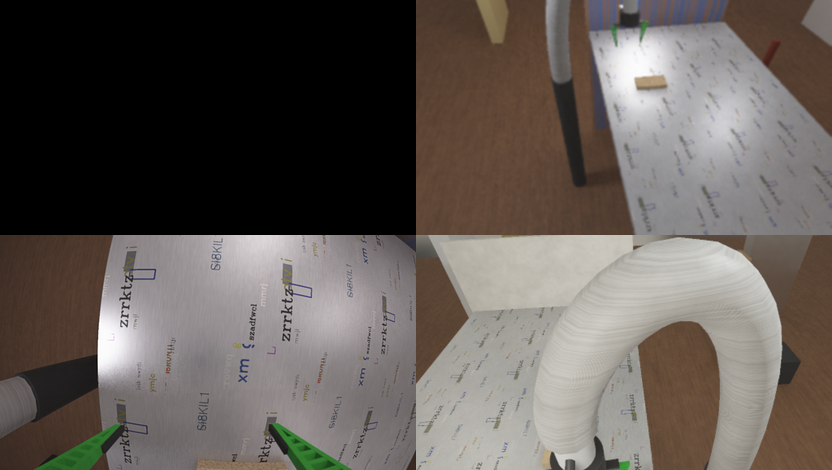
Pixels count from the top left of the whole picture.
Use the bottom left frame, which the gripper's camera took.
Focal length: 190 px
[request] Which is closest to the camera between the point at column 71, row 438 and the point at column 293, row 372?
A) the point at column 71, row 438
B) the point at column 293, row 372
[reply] B) the point at column 293, row 372
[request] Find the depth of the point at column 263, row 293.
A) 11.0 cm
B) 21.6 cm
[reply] B) 21.6 cm
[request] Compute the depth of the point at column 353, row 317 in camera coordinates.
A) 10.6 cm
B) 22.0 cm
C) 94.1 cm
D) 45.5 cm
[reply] B) 22.0 cm
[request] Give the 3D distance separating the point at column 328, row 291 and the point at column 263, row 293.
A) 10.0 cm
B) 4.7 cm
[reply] A) 10.0 cm
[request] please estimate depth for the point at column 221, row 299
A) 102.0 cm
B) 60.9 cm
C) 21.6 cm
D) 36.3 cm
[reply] C) 21.6 cm
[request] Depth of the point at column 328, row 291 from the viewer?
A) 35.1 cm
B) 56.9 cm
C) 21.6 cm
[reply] C) 21.6 cm
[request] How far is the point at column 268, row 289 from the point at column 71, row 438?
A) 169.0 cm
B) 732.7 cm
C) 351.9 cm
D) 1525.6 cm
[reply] A) 169.0 cm
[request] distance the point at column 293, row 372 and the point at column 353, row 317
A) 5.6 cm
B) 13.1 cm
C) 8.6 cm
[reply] B) 13.1 cm
